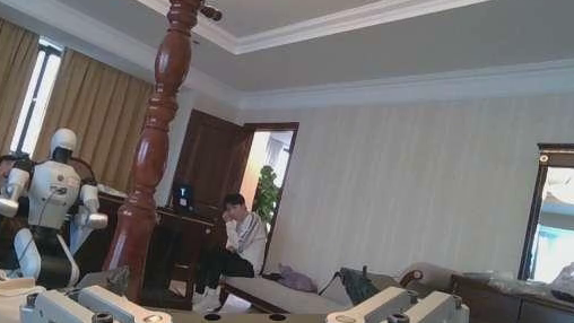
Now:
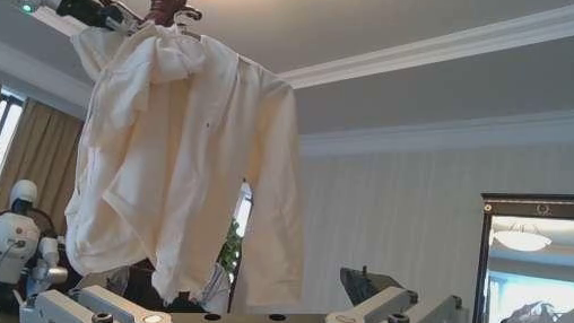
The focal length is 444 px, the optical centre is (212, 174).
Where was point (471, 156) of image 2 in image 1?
[529, 104]
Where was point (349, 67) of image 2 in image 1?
[398, 7]
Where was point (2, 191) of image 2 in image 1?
[44, 140]
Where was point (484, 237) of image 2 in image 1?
[537, 191]
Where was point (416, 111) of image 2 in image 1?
[470, 55]
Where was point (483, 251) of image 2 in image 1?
[534, 205]
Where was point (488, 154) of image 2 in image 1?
[549, 101]
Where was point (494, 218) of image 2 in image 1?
[549, 170]
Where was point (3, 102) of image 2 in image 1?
[42, 52]
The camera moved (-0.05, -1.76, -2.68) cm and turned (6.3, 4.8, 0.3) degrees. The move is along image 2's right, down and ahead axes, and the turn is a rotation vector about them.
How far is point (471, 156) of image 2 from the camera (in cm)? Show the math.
Match in image 1: (529, 104)
Lens distortion: small
Corrected for the turn = (529, 104) rotated by (-6.3, -4.8, -0.3) degrees = (473, 154)
Shift in x = 473 − 471 = 2 px, too small to triangulate
Estimated depth ≈ 327.8 cm
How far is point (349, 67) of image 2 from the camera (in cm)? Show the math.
Match in image 1: (398, 7)
Lens distortion: small
Corrected for the turn = (398, 7) rotated by (-6.3, -4.8, -0.3) degrees = (350, 64)
Shift in y = 64 − 67 = -3 px, too small to triangulate
Estimated depth ≈ 315.8 cm
